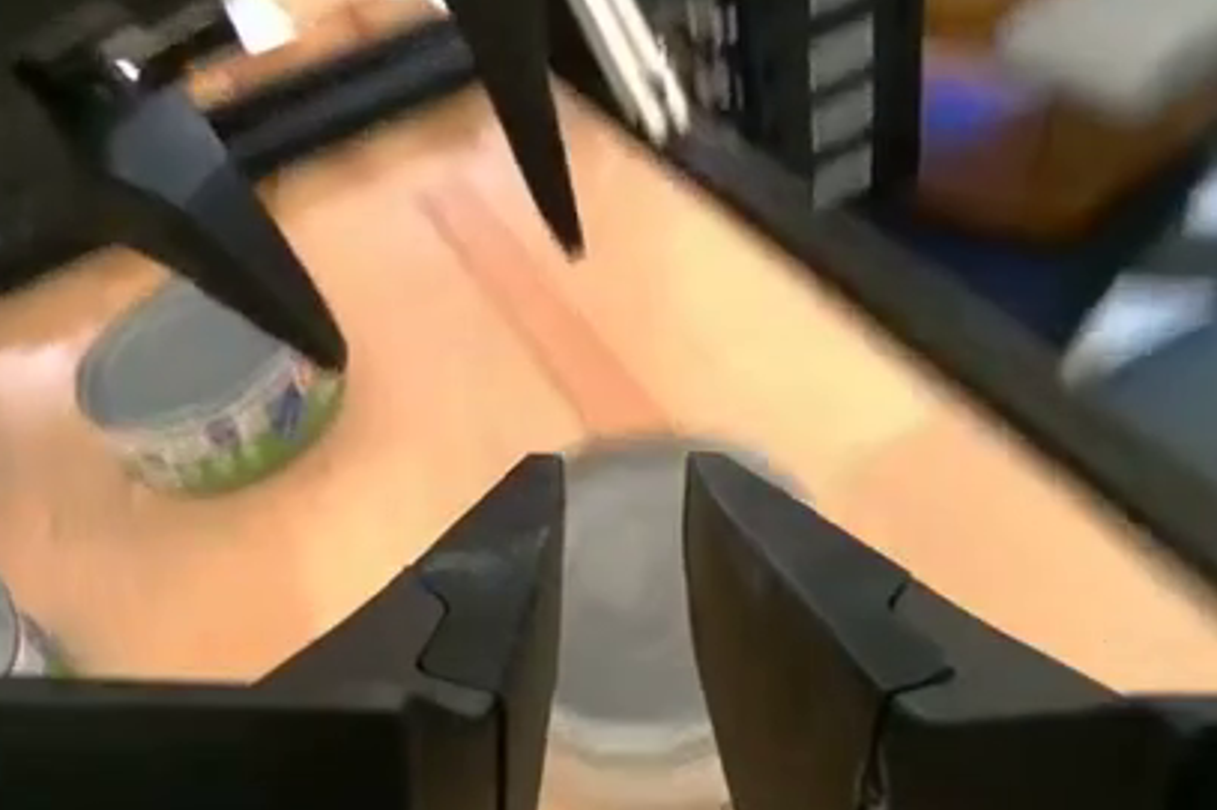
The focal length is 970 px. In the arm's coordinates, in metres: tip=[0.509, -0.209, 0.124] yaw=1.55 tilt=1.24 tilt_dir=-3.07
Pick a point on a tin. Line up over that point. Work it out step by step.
Tin: pixel (617, 650)
Spot straight below the gripper: below the picture
Offset right in the picture ≈ -0.022 m
Offset up in the picture ≈ 0.058 m
Picture right, in the arm's axes = (cos(yaw), sin(yaw)) = (cos(1.55), sin(1.55)) = (0.021, 1.000)
Picture up, in the arm's axes = (-sin(yaw), cos(yaw)) = (-1.000, 0.021)
Move = offset right · picture right + offset up · picture up = -0.022 · (0.021, 1.000) + 0.058 · (-1.000, 0.021) = (-0.058, -0.021) m
New position = tip + move = (0.509, -0.209) + (-0.058, -0.021) = (0.451, -0.230) m
Distance to move = √((-0.058)² + (-0.021)²) = 0.062 m
Lined up already (within 0.02 m)? 0.062 ≥ 0.02, so no
